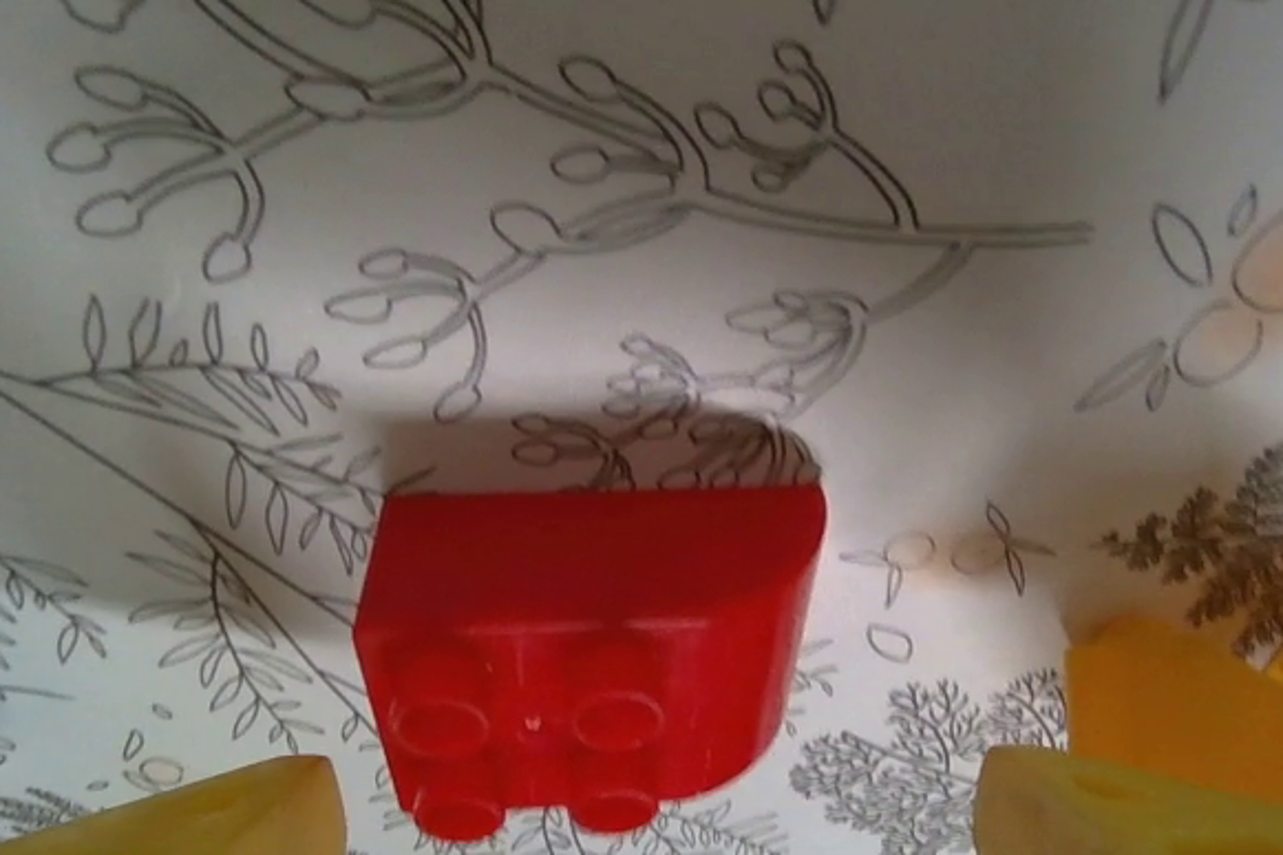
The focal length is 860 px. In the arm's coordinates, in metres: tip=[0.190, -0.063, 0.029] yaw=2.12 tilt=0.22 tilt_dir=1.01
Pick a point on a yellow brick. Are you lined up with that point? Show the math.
Yellow brick: pixel (1175, 705)
Where the gripper would land: (657, 789)
Offset right in the picture ≈ 0.061 m
Offset up in the picture ≈ 0.002 m
Picture right, in the arm's axes = (cos(yaw), sin(yaw)) = (cos(2.12), sin(2.12)) = (-0.522, 0.853)
Picture up, in the arm's axes = (-sin(yaw), cos(yaw)) = (-0.853, -0.522)
Move = offset right × picture right + offset up × picture up = 0.061 × (-0.522, 0.853) + 0.002 × (-0.853, -0.522) = (-0.034, 0.051) m
Goal = tip + move = (0.190, -0.063) + (-0.034, 0.051) = (0.156, -0.012) m
Distance to move = √((-0.034)² + 0.051²) = 0.061 m
Lined up (within 0.02 m)? 0.061 ≥ 0.02, so no
